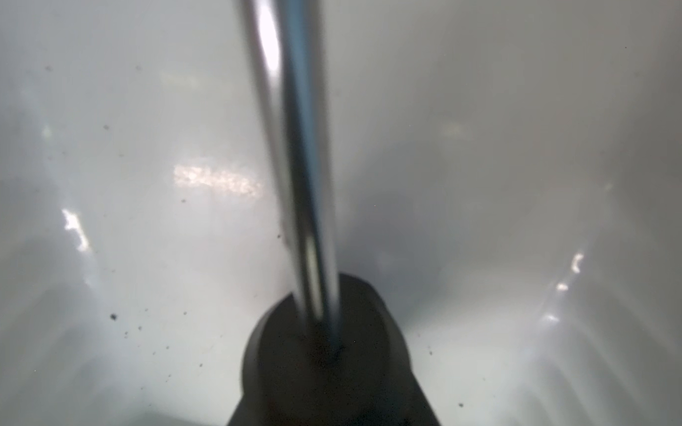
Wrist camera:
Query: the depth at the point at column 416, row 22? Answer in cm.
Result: ~5.8cm.
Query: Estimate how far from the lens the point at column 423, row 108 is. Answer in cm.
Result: ~6.7cm.
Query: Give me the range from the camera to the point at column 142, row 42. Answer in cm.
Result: ~5.8cm.
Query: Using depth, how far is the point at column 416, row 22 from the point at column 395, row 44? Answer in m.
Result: ~0.005m.
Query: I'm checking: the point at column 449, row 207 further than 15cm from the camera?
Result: Nope.
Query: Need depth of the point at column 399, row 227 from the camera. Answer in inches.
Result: ~3.3in.
